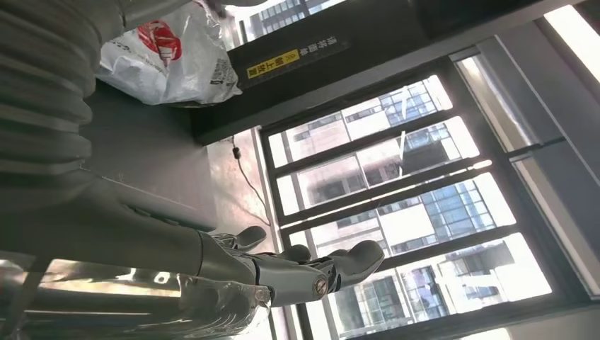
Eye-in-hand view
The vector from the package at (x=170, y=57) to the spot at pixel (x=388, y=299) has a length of 8.7 feet.
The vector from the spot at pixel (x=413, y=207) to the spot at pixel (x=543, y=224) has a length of 3.1 feet.
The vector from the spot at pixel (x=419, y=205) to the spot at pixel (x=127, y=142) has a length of 8.8 feet.
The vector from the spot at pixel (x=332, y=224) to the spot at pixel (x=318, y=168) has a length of 2.0 feet.
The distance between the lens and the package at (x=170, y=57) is 1.1 feet.
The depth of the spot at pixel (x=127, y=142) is 1.1 feet.
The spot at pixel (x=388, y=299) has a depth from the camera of 8.3 feet.
